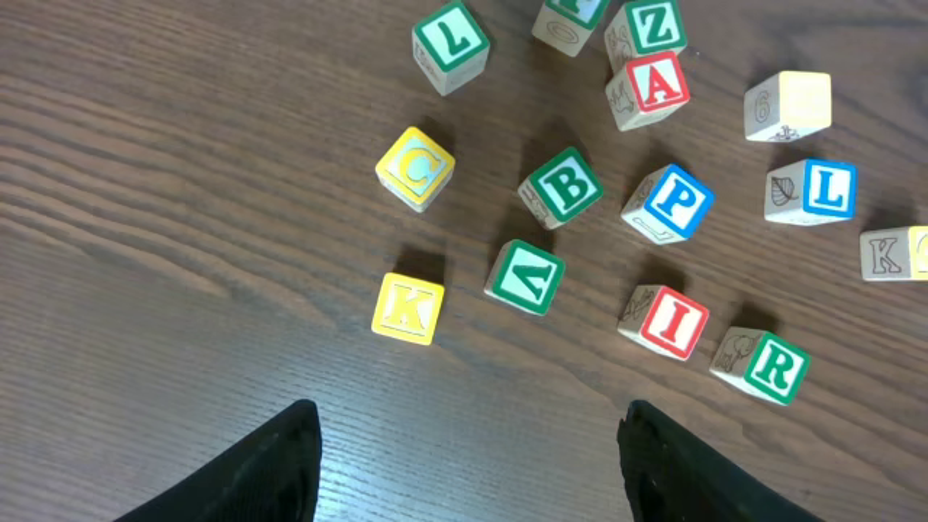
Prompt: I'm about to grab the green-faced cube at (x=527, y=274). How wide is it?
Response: Just about 1.3 in.

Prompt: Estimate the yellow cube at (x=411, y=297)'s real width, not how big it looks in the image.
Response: Just about 1.1 in.

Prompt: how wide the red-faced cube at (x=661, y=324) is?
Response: The red-faced cube at (x=661, y=324): about 1.6 in.

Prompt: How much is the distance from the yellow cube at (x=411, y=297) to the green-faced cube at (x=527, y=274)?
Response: Just about 2.3 in.

